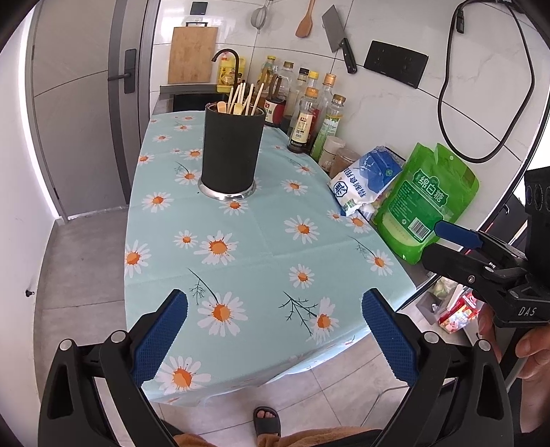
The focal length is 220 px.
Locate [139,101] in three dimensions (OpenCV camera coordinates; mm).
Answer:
(-819, -746, 985)

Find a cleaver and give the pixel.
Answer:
(339, 36)

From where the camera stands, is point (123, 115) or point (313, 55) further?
point (123, 115)

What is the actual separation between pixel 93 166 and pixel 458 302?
2.81 meters

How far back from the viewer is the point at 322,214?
1.452 feet

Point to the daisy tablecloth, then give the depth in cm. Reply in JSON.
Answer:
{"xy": [260, 241], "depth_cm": 35.6}

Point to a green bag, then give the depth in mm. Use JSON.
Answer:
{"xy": [427, 199], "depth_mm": 344}

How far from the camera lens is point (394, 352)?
0.228ft

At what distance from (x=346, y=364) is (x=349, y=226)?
1.03 meters

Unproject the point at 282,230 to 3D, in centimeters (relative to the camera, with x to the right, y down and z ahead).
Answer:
(1.2, 1.3, 38.3)

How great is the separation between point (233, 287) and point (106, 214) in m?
1.71

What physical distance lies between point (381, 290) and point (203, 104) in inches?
50.13

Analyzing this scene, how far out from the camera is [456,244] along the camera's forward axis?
1.044 ft

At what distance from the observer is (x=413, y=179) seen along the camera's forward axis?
1.191 ft

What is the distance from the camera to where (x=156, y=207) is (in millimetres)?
358

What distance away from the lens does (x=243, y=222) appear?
0.38 metres

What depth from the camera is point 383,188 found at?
41.9cm

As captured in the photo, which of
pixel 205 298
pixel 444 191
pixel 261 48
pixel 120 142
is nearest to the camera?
pixel 205 298

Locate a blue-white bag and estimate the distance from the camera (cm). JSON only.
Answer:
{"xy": [364, 181], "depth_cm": 45.9}

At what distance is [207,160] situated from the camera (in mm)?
373

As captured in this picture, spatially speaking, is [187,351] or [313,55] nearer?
[187,351]

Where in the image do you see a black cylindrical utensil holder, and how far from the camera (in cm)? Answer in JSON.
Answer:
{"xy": [232, 153], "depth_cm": 35.3}
